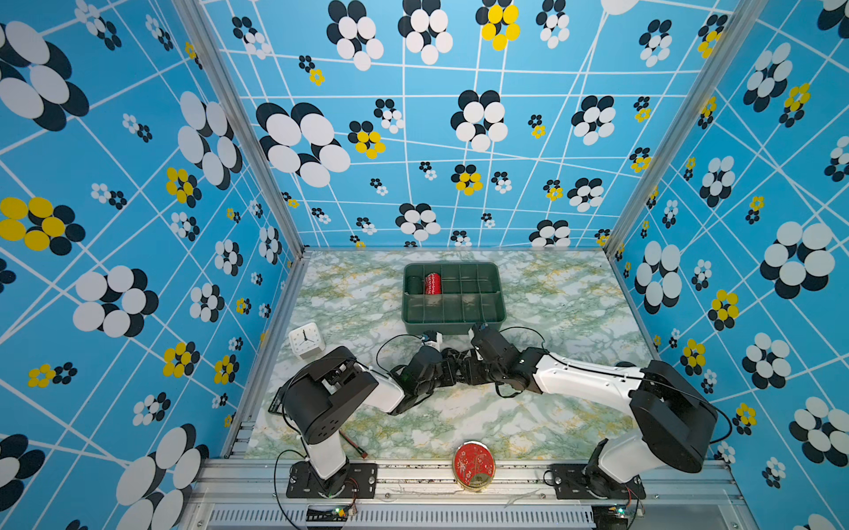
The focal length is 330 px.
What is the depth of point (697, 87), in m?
0.808
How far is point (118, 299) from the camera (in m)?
0.569
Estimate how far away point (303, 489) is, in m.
0.739
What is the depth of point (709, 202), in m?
0.828
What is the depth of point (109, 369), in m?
0.554
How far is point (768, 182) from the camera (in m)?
0.680
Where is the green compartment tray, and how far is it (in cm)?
(432, 294), 103.1 cm
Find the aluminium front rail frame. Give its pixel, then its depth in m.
(237, 494), 0.740 m
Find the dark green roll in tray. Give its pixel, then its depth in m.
(415, 283), 1.049 m
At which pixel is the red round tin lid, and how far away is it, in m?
(475, 465), 0.740 m
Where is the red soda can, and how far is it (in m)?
(434, 283), 1.049 m
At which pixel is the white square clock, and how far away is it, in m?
(304, 340), 0.957 m
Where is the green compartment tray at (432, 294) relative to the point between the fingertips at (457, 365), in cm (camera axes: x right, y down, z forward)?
-7.2, -19.7, 10.8
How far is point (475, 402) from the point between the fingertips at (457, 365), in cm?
11.0
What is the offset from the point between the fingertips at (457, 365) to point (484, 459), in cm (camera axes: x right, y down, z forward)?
5.0, 16.9, -17.6
